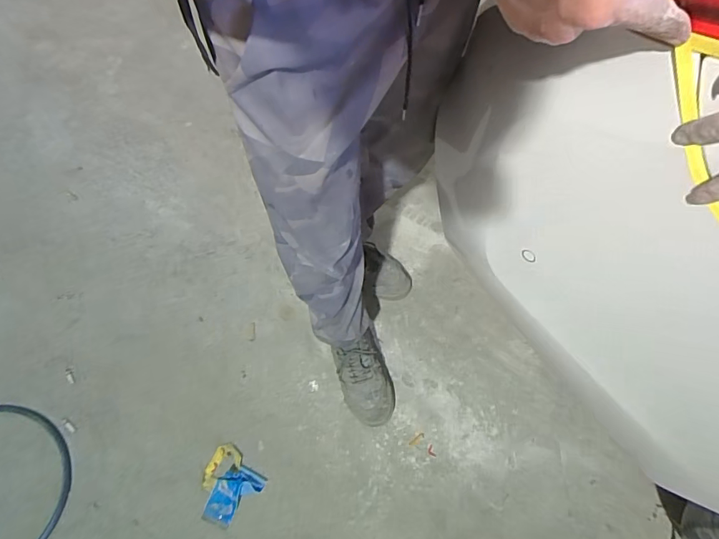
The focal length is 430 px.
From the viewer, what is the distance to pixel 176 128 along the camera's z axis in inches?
49.97

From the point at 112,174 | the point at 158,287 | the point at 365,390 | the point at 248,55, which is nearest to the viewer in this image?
the point at 248,55

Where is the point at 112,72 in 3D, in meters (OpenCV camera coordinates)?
(-0.769, -0.615, 1.350)

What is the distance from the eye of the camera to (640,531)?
2.904ft

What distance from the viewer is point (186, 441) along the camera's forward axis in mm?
918

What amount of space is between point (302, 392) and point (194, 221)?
537 mm

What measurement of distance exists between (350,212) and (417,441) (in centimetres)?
58.0

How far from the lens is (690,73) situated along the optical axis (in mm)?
298

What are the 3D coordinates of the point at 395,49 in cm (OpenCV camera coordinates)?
(3.7, -22.5, 44.4)

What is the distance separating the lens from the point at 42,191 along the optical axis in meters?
1.17

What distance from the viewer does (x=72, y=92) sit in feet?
4.29

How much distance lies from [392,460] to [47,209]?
1.07 m

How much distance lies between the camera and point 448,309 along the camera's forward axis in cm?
106.8

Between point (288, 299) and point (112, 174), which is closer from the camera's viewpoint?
point (288, 299)

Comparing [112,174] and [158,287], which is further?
[112,174]

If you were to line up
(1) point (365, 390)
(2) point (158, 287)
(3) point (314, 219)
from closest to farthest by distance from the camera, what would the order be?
(3) point (314, 219)
(1) point (365, 390)
(2) point (158, 287)

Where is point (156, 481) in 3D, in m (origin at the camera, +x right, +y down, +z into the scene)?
(-0.408, 0.428, 0.872)

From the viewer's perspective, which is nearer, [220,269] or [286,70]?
[286,70]

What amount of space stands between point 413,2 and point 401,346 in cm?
75.4

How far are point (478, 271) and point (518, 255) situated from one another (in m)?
0.16

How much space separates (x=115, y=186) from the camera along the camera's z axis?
3.870 ft

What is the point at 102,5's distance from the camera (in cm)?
148.4

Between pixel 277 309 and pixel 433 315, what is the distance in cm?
38.0
